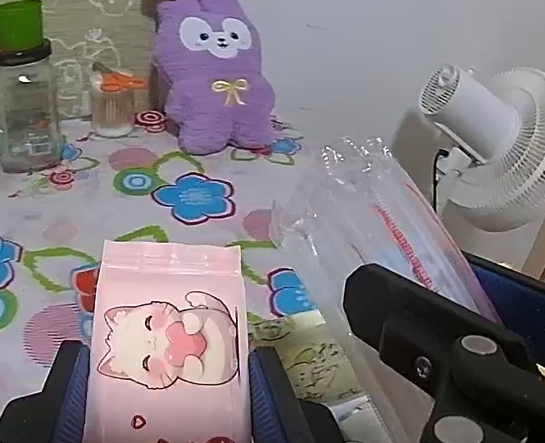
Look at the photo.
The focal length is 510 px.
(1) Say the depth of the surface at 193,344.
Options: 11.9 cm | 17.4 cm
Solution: 11.9 cm
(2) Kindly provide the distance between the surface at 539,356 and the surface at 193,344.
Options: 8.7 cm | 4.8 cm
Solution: 8.7 cm
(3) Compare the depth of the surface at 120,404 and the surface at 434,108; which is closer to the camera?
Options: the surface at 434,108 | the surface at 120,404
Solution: the surface at 120,404
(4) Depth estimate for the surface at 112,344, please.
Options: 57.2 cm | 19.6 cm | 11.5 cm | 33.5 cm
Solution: 11.5 cm
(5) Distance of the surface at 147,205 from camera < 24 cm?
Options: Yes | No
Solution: No
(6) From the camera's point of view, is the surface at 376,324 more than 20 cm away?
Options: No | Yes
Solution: No
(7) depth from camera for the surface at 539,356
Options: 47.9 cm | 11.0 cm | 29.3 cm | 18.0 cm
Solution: 11.0 cm
